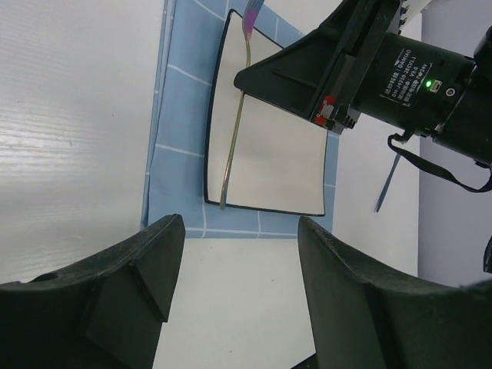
From the wrist camera view, how far is the fork at <233, 146> from the fingertips?
0.208 meters.
Exercise: find the lateral displacement from the fingertips to the plate at <277, 161>.
Right: 0.038 meters.
